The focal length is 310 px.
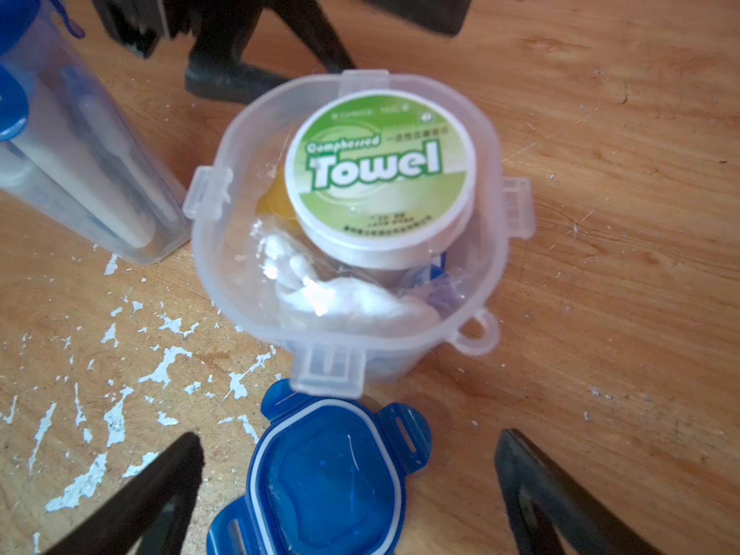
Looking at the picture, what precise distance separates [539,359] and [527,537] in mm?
125

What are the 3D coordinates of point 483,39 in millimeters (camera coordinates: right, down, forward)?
(110, -218, 307)

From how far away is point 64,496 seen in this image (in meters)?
0.172

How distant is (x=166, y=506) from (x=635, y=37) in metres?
0.455

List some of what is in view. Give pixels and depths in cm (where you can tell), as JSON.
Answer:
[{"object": "amber bottle", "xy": [274, 201]}, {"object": "open tub", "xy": [350, 336]}, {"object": "loose lid", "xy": [325, 484], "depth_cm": 16.3}, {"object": "green-and-white towel tin", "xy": [381, 177], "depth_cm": 9.1}]

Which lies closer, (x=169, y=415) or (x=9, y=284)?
(x=169, y=415)

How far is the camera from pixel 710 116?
261mm

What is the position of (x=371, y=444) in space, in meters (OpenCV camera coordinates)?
(0.000, 0.084, 0.170)

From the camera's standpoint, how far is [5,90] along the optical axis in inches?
4.37

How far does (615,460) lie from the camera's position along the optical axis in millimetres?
176

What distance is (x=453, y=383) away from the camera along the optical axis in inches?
7.52

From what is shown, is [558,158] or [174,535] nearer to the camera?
[174,535]

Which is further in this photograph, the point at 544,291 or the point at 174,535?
the point at 544,291

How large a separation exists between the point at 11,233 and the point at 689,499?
484 millimetres

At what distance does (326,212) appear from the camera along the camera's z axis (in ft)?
0.289

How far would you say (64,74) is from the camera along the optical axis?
0.130 meters

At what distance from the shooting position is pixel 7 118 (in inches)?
4.47

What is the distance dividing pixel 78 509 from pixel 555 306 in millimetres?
306
